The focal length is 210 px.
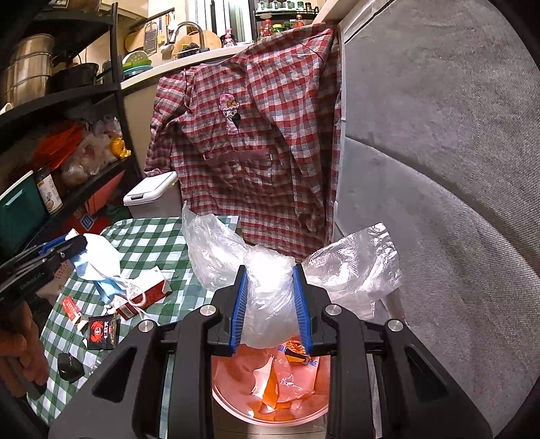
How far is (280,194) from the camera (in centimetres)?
69.1

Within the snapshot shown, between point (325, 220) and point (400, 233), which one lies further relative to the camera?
point (325, 220)

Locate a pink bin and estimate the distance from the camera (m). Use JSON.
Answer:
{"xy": [270, 388], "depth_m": 0.368}

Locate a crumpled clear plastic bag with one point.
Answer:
[266,280]

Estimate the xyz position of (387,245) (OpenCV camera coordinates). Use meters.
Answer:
(0.092, 0.019, 0.143)

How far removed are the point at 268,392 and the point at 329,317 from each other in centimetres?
45.9

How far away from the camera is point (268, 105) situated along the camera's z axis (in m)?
0.469

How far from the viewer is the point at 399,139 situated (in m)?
0.188

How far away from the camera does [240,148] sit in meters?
0.675

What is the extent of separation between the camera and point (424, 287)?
0.502 feet

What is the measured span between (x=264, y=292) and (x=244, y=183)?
67.0cm

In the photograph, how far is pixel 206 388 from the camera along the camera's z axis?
0.041 m

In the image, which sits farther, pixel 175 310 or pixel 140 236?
pixel 140 236

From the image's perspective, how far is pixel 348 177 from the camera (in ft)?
1.215

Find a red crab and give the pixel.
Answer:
[101,332]

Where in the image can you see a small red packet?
[69,307]

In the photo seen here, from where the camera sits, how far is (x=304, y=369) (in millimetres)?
379

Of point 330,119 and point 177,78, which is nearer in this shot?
point 330,119

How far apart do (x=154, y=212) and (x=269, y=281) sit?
744 mm

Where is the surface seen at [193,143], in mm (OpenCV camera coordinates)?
(-302, -307, 740)

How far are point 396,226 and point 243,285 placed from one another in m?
0.202
